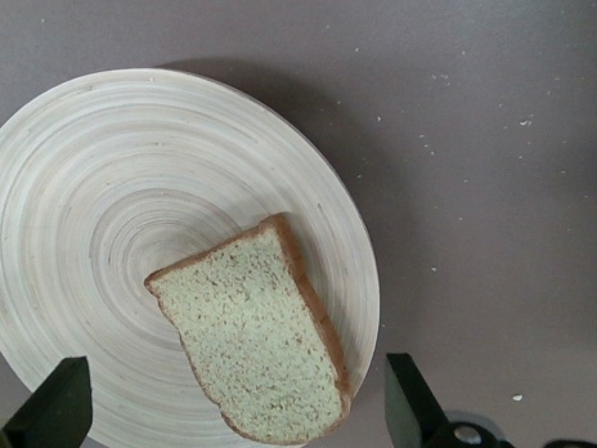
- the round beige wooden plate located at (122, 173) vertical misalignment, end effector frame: 4 cm up
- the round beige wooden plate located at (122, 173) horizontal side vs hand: left
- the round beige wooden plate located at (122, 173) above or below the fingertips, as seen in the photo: above
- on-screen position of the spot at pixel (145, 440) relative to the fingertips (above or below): below
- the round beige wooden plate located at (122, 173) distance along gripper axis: 19 cm
